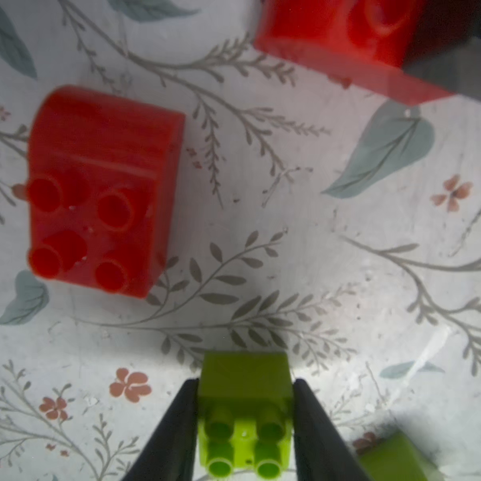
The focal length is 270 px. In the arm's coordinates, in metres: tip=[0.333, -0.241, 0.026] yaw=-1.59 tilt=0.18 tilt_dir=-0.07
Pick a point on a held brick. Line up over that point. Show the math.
Held brick: at (245, 415)
Going straight down, the gripper lands at: (242, 391)
Gap right in the image: about 0.001 m
Gap up in the image: about 0.003 m
Image right, in the arm's axes = (cos(yaw), sin(yaw)) = (cos(-1.59), sin(-1.59)) = (-0.019, -1.000)
Image up, in the arm's axes = (-sin(yaw), cos(yaw)) = (1.000, -0.019)
Move = gap right * image right + gap up * image up = 0.001 * (-0.019, -1.000) + 0.003 * (1.000, -0.019) = (0.003, -0.001) m
Target = tip + move = (0.333, -0.241) + (0.003, -0.001) = (0.336, -0.242) m
Distance to move = sqrt(0.003^2 + (-0.001)^2) = 0.003 m
Already lined up (within 0.02 m)? 0.003 < 0.02, so yes
